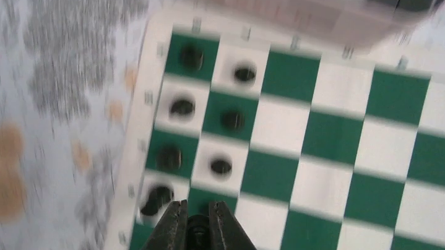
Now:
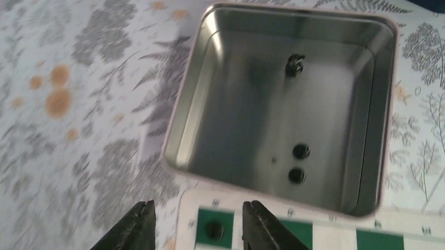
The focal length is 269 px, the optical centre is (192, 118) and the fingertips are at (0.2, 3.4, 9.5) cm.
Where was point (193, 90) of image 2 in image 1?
out of view
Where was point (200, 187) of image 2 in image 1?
[177, 7]
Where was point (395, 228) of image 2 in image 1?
[423, 67]
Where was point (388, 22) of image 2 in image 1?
out of view
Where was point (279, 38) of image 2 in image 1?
out of view
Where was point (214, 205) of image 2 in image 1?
[194, 25]
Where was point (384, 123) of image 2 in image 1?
out of view
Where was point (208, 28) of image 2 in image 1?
out of view
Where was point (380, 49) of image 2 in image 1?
out of view
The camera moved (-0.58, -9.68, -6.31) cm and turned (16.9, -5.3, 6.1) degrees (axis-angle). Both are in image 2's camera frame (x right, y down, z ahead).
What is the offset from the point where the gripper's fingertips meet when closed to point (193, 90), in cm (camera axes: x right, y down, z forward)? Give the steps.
In image 1: out of view, so can't triangulate
Depth by eye ≈ 31.1 cm
Right of the camera = (x - centre x) × depth / focal length = (193 - 192) × 31.1 / 269 = 0.1 cm
Down from the camera = (y - centre y) × depth / focal length = (90 - 118) × 31.1 / 269 = -3.2 cm
From the fingertips = (right, down, depth) - fingertips = (0.1, -3.2, 31.1) - (0.2, 3.4, 9.5) = (-0.1, -6.6, 21.6) cm
If I closed now, would that point be between the fingertips? no
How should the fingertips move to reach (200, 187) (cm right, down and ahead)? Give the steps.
In image 1: (177, 7)
Lens distortion: small
With the camera's turn undone = (177, 7) rotated by (-16.9, 5.3, -6.1) degrees = (195, 93)
Shift in y = 93 - 187 = -94 px
Pixels from centre = 93 - 118 = -25 px
Depth = (focal length × move down - pixels from centre × move ahead) / shift = (269 × (-9.68) - (-25) × (-6.31)) / (-94) = (-2603.92 - 157.75) / (-94) = -2761.67 / (-94) = 29.4 cm
Right of the camera = (x - centre x) × depth / focal length = (200 - 192) × 29.4 / 269 = 0.9 cm
Down from the camera = (y - centre y) × depth / focal length = (187 - 118) × 29.4 / 269 = 7.5 cm
From the fingertips = (right, down, depth) - fingertips = (0.9, 7.5, 29.4) - (0.2, 3.4, 9.5) = (0.7, 4.1, 19.9) cm
If I closed now, would that point be between the fingertips? no
